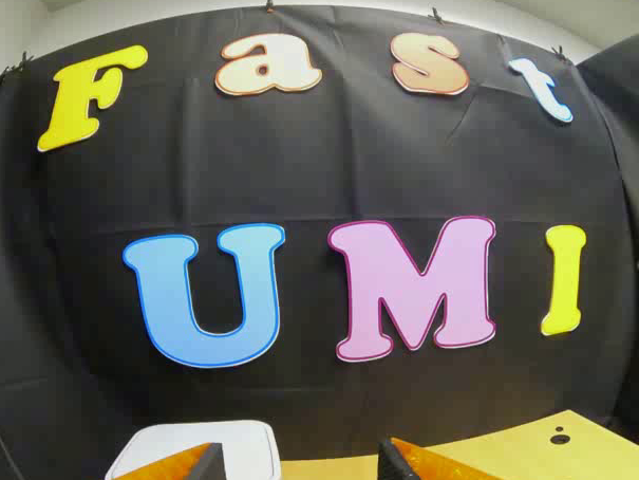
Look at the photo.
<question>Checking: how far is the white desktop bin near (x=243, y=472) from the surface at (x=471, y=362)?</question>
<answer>0.566 meters</answer>
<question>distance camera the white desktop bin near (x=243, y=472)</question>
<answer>0.292 meters</answer>
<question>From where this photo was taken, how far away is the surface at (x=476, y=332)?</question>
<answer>0.657 meters</answer>
